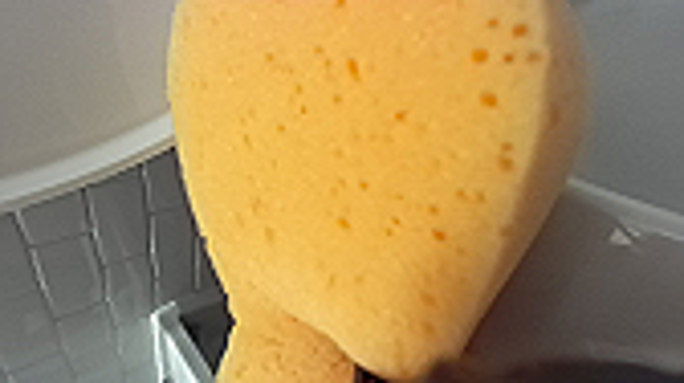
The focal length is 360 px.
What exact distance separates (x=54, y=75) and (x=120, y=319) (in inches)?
23.36

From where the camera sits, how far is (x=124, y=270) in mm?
599

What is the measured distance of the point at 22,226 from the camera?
464 mm

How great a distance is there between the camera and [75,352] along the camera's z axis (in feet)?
2.03

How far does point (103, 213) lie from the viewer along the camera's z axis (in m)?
0.53

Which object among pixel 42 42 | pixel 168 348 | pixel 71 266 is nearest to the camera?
pixel 42 42

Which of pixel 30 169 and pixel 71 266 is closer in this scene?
pixel 30 169

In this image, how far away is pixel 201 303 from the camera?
0.73 m

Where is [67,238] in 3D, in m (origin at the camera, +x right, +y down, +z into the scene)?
(-0.382, 0.063, 0.510)

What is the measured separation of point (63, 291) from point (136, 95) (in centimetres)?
50.0

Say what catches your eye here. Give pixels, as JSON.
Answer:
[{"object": "sponge", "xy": [376, 173]}]

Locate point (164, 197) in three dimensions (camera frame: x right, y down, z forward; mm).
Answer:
(-272, 5, 577)

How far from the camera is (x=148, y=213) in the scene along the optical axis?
0.57m

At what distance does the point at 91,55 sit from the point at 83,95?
0.074ft

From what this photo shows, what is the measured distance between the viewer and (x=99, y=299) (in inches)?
23.46

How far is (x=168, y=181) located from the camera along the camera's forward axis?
22.36 inches

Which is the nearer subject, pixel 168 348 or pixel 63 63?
pixel 63 63

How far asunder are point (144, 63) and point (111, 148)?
0.05 meters
